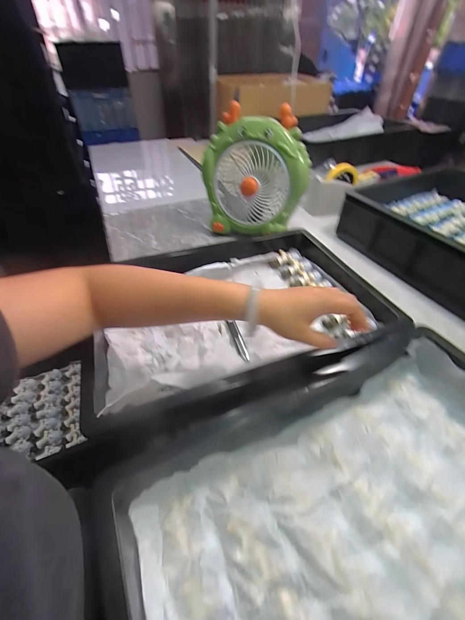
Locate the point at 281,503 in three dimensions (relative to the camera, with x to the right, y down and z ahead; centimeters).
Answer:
(5.1, 19.9, 28.3)

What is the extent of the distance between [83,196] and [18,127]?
259 millimetres

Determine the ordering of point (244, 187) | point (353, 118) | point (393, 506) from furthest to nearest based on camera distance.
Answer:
1. point (353, 118)
2. point (244, 187)
3. point (393, 506)

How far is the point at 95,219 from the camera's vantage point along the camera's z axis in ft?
3.471

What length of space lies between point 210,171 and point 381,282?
0.450 meters

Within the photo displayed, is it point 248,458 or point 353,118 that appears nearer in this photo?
point 248,458

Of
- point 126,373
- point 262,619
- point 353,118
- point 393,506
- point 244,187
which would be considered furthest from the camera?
point 353,118

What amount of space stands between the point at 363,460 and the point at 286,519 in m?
0.109

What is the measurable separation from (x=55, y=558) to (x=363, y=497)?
27.4cm

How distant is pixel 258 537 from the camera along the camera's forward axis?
26.6 centimetres

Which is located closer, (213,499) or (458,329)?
(213,499)

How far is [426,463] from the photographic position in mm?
311

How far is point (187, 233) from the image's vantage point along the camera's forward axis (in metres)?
0.754

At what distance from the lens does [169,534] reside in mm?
266

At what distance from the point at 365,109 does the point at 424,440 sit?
1.343 metres

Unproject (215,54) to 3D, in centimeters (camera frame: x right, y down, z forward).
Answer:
(-6.8, -101.2, 108.6)

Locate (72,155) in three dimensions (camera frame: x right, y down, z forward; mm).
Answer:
(-553, -538, 953)

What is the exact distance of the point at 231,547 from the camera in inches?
10.34

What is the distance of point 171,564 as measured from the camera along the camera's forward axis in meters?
0.252

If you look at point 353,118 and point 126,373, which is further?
point 353,118

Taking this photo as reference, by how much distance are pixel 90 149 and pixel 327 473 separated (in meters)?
1.619

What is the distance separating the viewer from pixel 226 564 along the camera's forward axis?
25.4 cm

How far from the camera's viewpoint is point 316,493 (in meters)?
0.288
